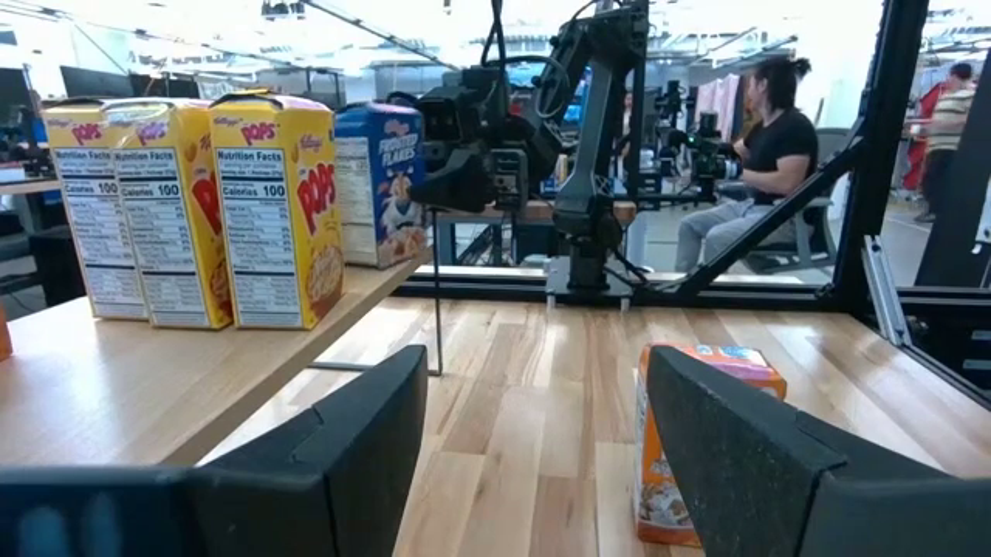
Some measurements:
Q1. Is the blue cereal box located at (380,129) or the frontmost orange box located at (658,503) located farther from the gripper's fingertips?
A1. blue cereal box

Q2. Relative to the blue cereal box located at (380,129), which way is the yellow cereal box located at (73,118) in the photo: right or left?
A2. left

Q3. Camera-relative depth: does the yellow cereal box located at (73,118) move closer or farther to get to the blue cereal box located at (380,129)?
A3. farther

